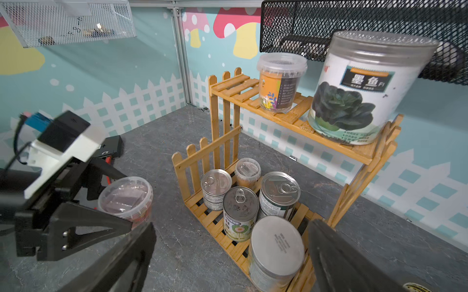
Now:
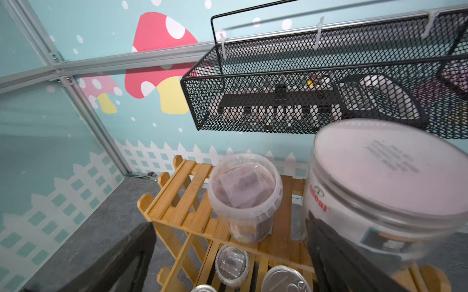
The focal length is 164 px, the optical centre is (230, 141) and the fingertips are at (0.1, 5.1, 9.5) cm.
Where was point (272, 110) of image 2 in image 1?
[323, 47]
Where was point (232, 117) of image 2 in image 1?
[288, 47]
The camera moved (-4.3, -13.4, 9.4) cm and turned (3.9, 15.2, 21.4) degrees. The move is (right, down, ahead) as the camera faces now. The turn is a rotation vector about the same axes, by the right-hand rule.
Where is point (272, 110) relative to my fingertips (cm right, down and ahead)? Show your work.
In image 1: (323, 47)
Lens distortion: small, but non-square pixels can throw off triangulation
Depth by eye ≈ 25.0 cm
Right of the camera ≈ 6.4 cm
Down from the camera ≈ -4.4 cm
From the fingertips = (right, down, depth) - fingertips = (6.4, -4.4, 25.0) - (0.1, 5.1, 9.5) = (6.3, -9.5, 15.5) cm
If I closed now, would that point be between the fingertips? no
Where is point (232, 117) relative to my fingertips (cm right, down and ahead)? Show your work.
In image 1: (288, 47)
Lens distortion: small, but non-square pixels can throw off triangulation
Depth by eye ≈ 26.5 cm
Right of the camera ≈ 0.3 cm
Down from the camera ≈ -3.7 cm
From the fingertips = (right, down, depth) - fingertips = (0.3, -3.7, 26.5) - (0.1, 5.1, 9.5) = (0.2, -8.8, 17.0) cm
If I closed now, would that point be between the fingertips? no
